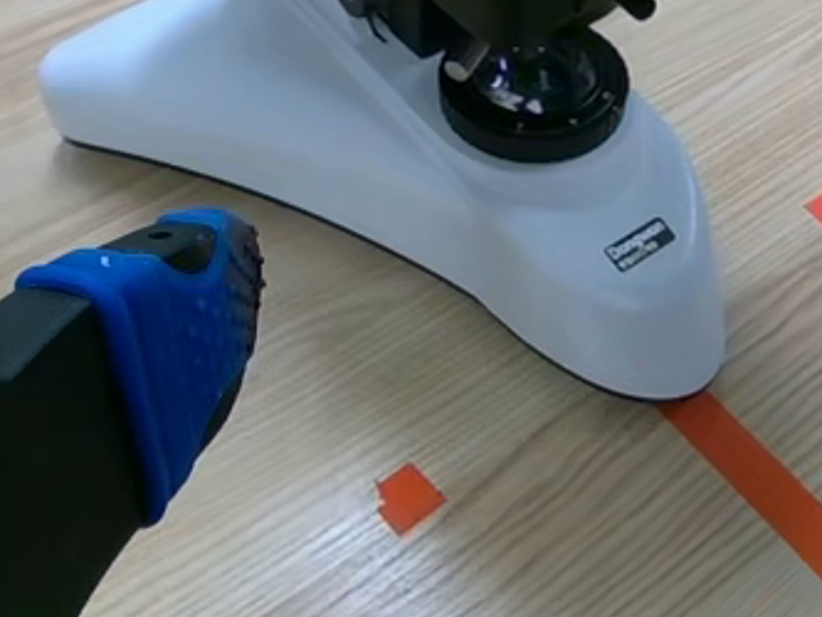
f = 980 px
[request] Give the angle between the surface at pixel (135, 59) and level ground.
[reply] 22°.
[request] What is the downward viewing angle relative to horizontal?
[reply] 55°.
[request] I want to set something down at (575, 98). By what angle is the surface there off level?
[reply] 26°.
